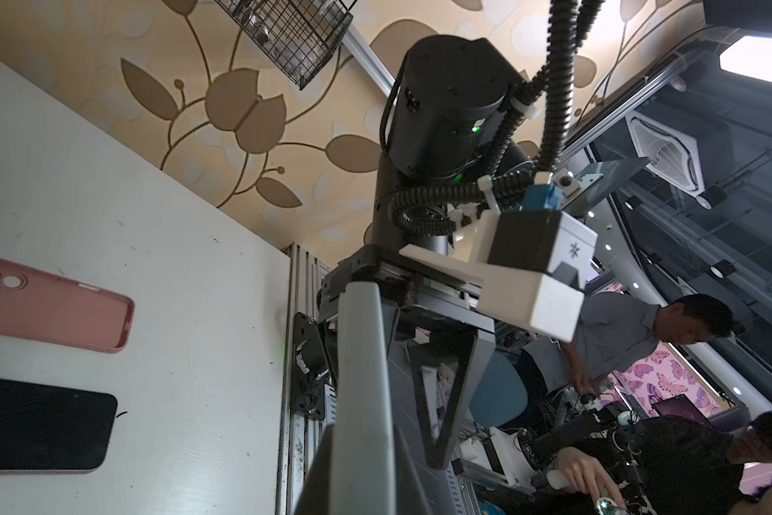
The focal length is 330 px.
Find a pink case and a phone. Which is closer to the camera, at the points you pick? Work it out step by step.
Pink case: pixel (13, 300), depth ≈ 34.8 cm
Phone: pixel (55, 427), depth ≈ 31.6 cm
Depths: 31.6 < 34.8
Closer: phone
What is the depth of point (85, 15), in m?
0.539
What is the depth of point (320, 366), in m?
0.605
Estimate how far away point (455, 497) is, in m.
0.738
